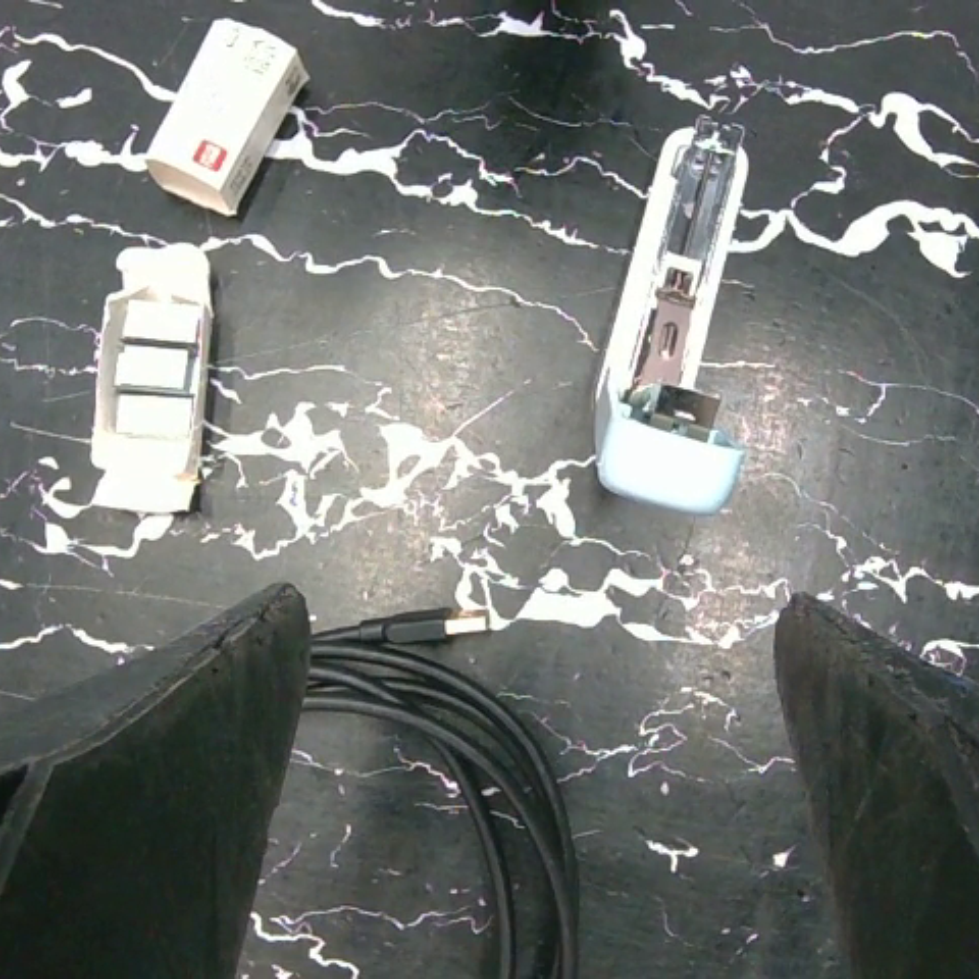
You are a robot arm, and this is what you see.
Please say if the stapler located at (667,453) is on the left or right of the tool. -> Right
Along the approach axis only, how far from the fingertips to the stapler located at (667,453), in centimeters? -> 3.7 centimeters
